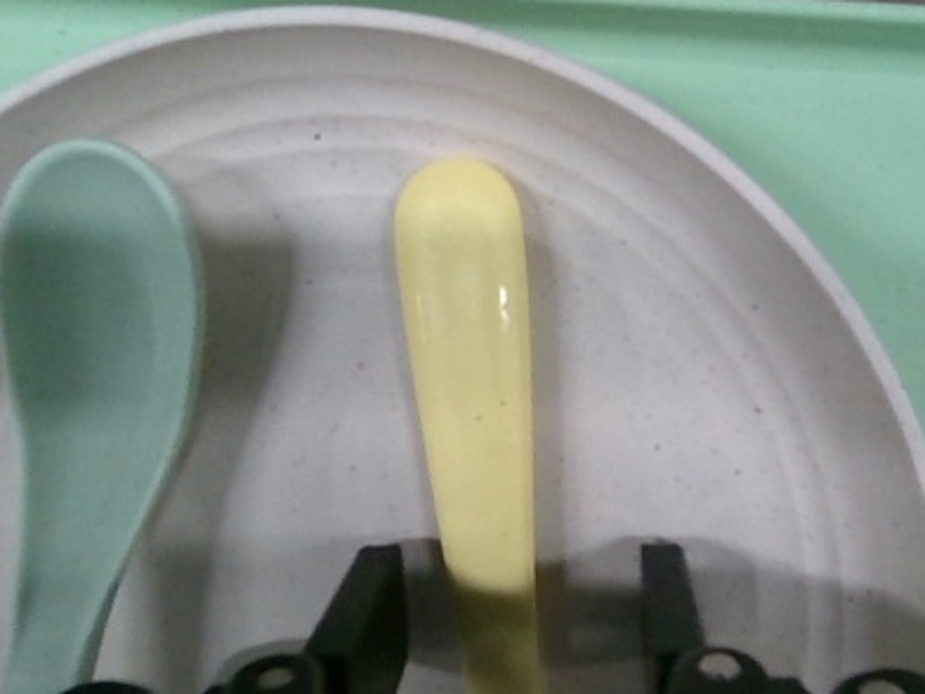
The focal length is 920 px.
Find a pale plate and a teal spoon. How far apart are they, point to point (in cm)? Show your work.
Pale plate: pixel (725, 411), depth: about 16.0 cm
Teal spoon: pixel (95, 275), depth: about 14.8 cm
Offset across the image: about 10.7 cm
Depth offset = 16.0 - 14.8 = 1.2 cm
Straight-line distance = sqrt(offset across the image^2 + depth offset^2) = sqrt(10.7^2 + 1.2^2) = 10.8 cm
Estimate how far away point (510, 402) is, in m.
0.15
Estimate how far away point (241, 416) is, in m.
0.17
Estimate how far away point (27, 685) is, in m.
0.14
